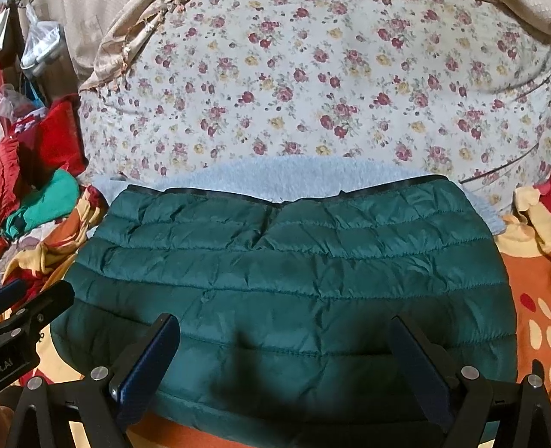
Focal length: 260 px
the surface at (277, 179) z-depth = 44 centimetres.
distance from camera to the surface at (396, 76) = 40 centimetres.
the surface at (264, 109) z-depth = 47 centimetres.
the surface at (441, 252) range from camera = 19 centimetres.
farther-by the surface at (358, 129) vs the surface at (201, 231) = 18 centimetres.
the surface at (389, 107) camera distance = 41 centimetres.
